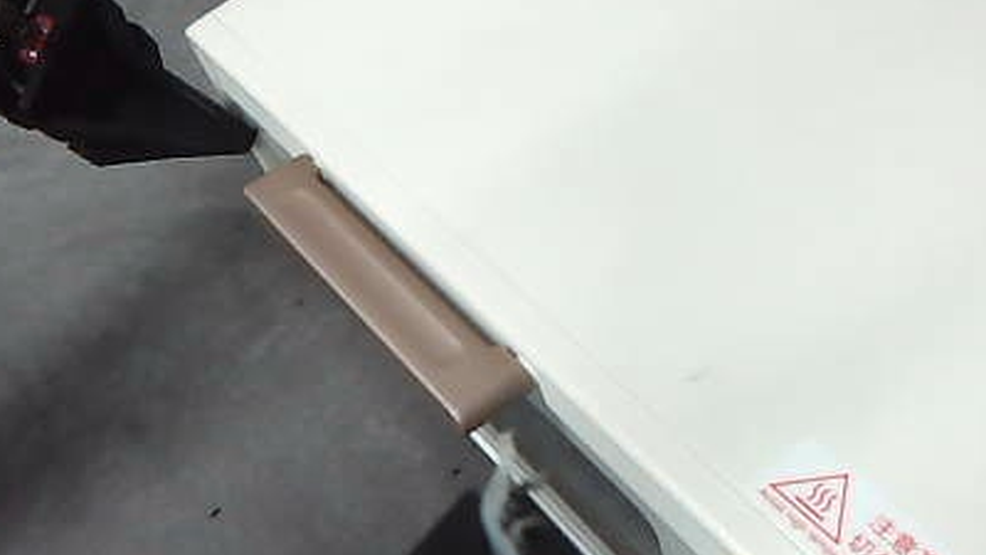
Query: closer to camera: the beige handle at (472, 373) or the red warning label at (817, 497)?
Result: The red warning label.
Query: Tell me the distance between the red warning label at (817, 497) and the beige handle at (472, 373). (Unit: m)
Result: Approximately 0.106 metres.
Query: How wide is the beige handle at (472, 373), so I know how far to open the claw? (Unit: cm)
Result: Approximately 2.2 centimetres.
